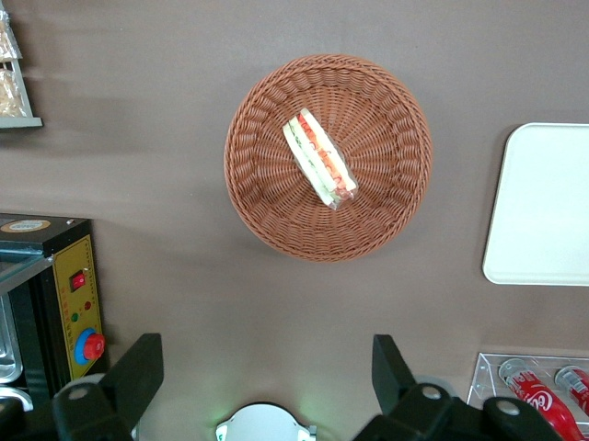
If each half of the frame held a separate inventory, which half's inventory, left or right, would be missing the basket seen at (386, 216)? left
If the camera pans steadily, which direction, right or left, keeps the basket seen at (386, 216) in view the longest? right
